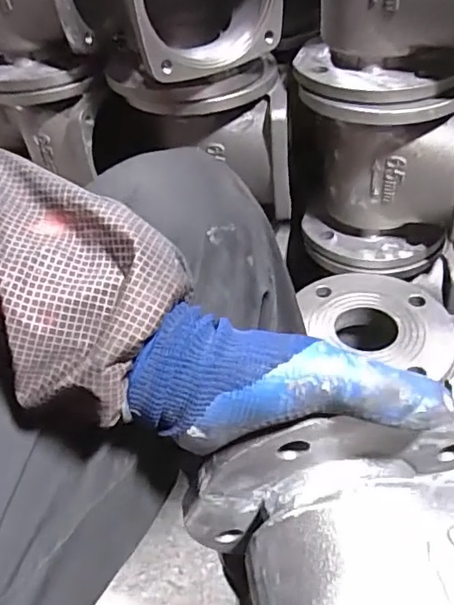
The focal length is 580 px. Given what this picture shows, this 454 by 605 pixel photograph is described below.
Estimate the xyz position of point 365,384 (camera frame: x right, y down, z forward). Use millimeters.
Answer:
(64, 37, 266)

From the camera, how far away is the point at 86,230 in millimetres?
281

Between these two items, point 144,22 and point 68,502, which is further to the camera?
point 144,22

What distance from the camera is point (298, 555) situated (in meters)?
0.283

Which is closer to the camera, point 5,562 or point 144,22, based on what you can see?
point 5,562

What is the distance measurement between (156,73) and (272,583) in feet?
1.422

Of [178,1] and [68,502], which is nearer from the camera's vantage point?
[68,502]

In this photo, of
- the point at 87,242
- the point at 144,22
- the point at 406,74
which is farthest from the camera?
the point at 406,74

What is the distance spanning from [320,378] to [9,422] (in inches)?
6.39

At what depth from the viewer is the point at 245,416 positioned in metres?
0.268

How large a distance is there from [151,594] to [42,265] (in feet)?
1.578

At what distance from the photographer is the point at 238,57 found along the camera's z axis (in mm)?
549

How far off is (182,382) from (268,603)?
11.8cm

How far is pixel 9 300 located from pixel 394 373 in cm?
17.9

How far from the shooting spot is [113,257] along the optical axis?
273mm

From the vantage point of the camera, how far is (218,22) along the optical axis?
630mm

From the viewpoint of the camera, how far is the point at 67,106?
2.173 ft

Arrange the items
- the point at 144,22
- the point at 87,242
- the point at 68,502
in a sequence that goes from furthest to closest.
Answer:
1. the point at 144,22
2. the point at 68,502
3. the point at 87,242

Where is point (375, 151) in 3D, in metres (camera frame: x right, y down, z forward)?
(0.154, -0.157, 0.586)

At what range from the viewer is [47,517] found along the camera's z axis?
0.313m

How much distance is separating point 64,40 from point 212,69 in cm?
18.5

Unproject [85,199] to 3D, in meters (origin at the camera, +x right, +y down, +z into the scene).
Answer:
(-0.069, -0.051, 0.283)

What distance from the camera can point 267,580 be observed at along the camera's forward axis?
29.0 cm
